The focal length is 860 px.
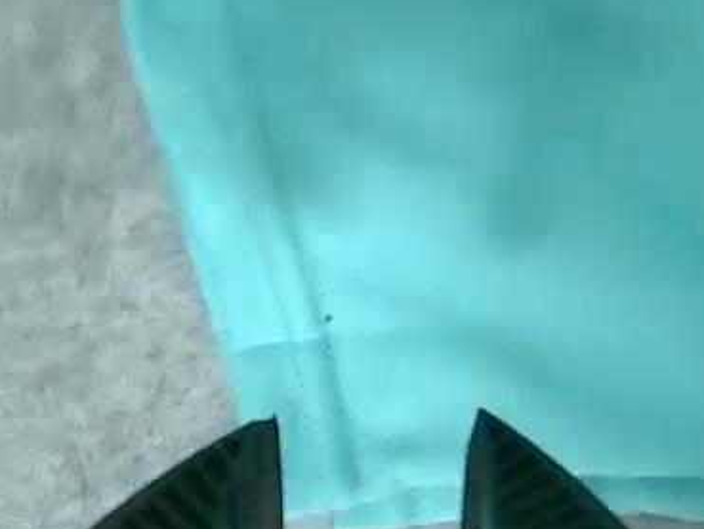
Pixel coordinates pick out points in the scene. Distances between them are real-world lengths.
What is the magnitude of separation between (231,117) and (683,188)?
88 mm

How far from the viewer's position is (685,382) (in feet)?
0.619

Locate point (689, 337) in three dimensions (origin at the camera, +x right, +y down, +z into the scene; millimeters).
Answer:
(71, 15, 184)

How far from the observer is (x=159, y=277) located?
6.71 inches

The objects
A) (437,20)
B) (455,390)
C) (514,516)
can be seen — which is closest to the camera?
(514,516)

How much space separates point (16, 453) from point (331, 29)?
0.112m

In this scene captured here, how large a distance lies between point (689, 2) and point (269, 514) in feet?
0.377

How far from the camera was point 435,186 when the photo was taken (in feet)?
0.548

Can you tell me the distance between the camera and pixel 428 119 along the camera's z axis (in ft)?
0.532

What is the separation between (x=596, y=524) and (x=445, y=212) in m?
0.078

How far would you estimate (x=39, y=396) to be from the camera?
180mm

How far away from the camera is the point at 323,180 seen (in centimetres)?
16.5

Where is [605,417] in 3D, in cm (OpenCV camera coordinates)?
(5.6, 3.4, 19.1)

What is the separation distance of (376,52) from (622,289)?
7.0 cm

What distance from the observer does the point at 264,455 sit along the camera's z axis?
0.124 metres

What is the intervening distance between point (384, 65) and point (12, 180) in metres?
0.072

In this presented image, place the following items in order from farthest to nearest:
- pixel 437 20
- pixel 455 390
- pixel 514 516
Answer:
pixel 455 390 > pixel 437 20 > pixel 514 516

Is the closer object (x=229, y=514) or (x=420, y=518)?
(x=229, y=514)

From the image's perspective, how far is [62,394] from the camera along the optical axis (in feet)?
0.590

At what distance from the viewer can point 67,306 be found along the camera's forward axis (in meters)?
0.172

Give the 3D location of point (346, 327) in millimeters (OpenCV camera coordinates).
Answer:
(-1, 13, 178)

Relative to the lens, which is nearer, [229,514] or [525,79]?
[229,514]

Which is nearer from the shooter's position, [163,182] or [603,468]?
[163,182]
